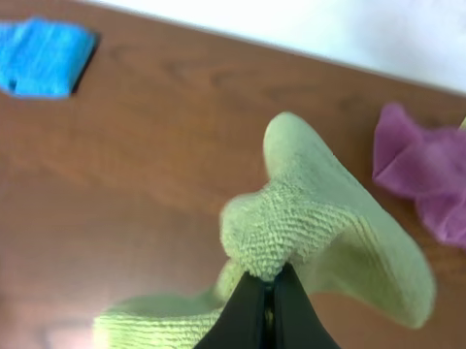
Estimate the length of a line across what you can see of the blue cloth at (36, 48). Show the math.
True size ≈ 15.0 cm
Endpoints: (28, 97), (42, 18)
Apparent size = √((42 − 28)² + (97 − 18)²) = 80 px
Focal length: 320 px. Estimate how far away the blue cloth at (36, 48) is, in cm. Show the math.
Distance from the camera = focal length × true size ÷ apparent size = 320 × 15.0 ÷ 80 = 60.0 cm
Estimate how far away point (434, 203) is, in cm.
47.7
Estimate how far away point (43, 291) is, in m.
0.45
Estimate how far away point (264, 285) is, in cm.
8.0
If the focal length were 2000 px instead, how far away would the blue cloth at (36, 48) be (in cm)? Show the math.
Distance from the camera = focal length × true size ÷ apparent size = 2000 × 15.0 ÷ 80 = 375.0 cm
